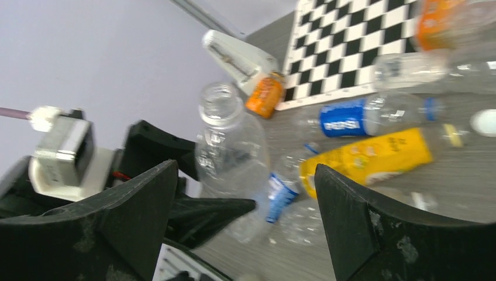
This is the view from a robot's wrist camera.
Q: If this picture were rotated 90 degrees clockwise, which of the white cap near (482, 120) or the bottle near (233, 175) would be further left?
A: the bottle
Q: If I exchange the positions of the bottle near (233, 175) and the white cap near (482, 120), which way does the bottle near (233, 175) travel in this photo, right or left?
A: right
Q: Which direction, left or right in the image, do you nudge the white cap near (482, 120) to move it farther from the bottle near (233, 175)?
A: right
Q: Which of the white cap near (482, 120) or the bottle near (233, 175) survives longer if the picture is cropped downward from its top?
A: the bottle
